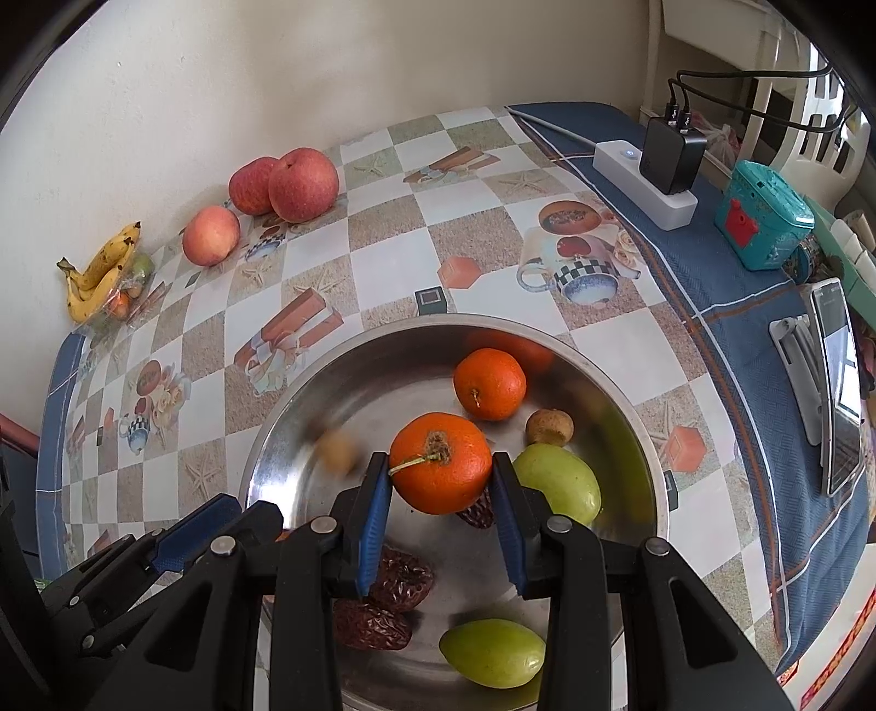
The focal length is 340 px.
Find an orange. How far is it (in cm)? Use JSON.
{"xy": [448, 482], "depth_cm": 10.5}
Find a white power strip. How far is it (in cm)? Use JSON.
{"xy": [616, 159], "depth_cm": 24.7}
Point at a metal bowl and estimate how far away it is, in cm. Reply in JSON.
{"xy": [390, 373], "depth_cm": 21.0}
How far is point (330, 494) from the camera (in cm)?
19.8
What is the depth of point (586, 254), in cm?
22.7
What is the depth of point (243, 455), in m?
0.221
